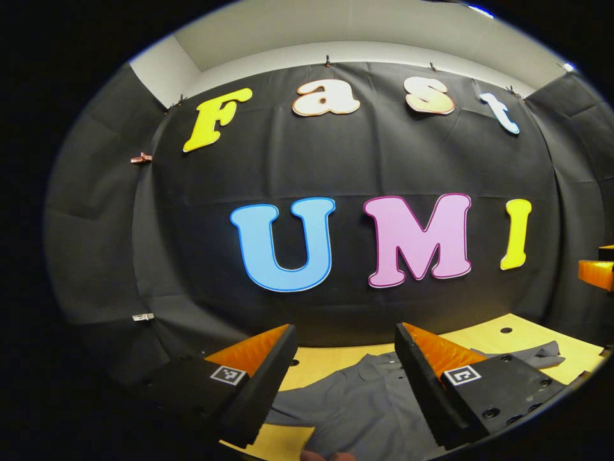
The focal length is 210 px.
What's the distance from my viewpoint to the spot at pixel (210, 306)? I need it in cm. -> 69.0
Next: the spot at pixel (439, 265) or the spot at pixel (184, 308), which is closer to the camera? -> spot at pixel (439, 265)
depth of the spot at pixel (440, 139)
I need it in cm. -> 52.6
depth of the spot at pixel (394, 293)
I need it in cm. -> 57.4
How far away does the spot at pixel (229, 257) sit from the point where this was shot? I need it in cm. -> 65.2
